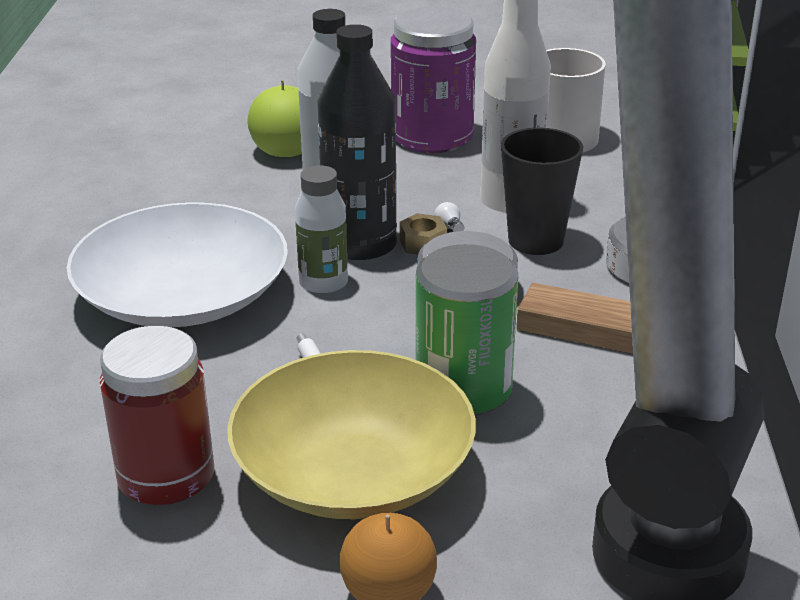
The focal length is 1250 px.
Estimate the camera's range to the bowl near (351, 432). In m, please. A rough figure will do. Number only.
0.91
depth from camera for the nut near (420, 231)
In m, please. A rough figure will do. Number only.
1.15
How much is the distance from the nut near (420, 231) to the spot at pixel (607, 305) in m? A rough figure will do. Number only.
0.21
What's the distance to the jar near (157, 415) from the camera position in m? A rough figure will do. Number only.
0.80
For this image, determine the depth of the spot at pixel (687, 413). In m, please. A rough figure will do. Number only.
0.71
